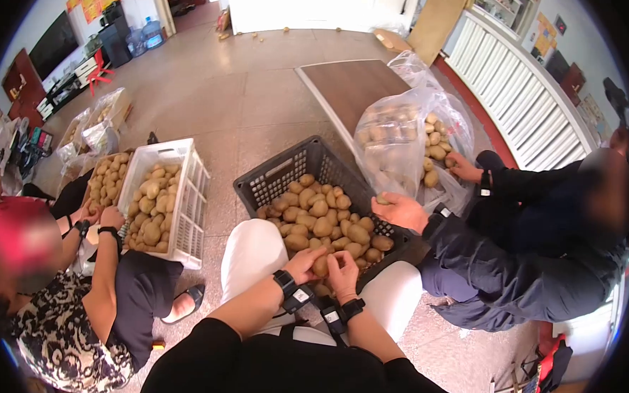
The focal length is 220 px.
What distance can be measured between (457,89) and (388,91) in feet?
4.448

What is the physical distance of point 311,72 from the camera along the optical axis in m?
0.976

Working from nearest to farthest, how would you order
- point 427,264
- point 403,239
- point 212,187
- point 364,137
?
point 427,264
point 403,239
point 364,137
point 212,187

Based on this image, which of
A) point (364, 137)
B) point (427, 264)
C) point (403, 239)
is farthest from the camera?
point (364, 137)

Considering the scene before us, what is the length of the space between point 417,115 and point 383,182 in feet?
0.896

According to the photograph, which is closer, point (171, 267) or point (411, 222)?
point (411, 222)

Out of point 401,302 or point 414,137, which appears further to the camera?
point 414,137

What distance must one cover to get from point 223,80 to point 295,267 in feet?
4.927

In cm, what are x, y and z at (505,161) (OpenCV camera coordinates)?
(155.3, -28.5, 124.7)

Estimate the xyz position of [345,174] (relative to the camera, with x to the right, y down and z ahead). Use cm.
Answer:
(10.5, -7.4, 73.5)

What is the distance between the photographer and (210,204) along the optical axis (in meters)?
0.919

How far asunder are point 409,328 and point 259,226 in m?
0.755

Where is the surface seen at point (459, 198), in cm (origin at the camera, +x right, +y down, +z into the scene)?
(53.1, 0.6, 67.1)

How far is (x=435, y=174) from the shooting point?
27.82 inches

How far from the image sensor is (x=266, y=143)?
43.35 inches

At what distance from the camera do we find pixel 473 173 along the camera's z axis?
0.629m

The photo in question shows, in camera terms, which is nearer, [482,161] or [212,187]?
[482,161]

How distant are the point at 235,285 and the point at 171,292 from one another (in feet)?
0.883

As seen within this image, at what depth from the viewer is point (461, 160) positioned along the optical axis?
0.666 m

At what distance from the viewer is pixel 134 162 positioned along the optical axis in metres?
0.694

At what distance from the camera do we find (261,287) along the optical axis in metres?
0.393

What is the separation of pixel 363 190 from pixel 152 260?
632mm

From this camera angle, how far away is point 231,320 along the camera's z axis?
1.032 feet
